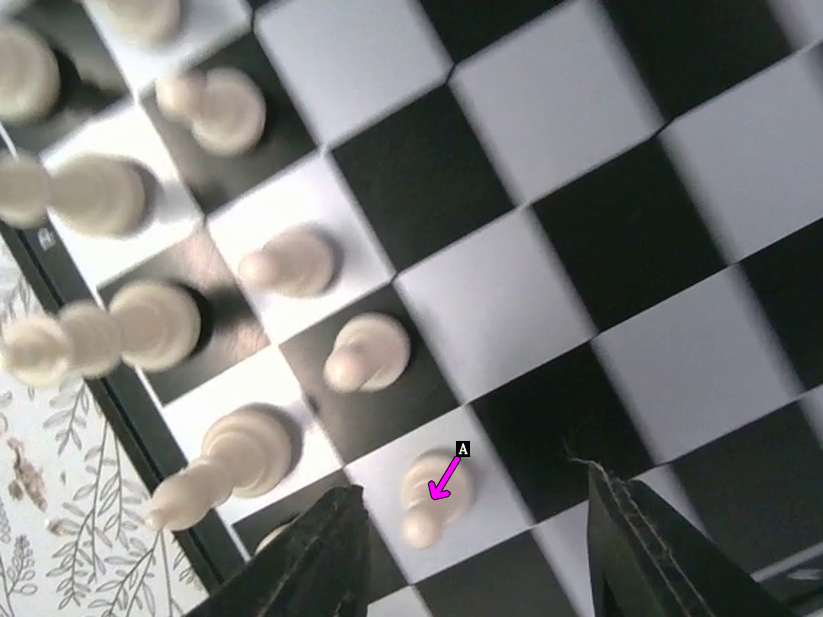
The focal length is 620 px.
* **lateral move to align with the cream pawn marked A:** 0.012m to the left.
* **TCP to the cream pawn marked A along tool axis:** 0.025m.
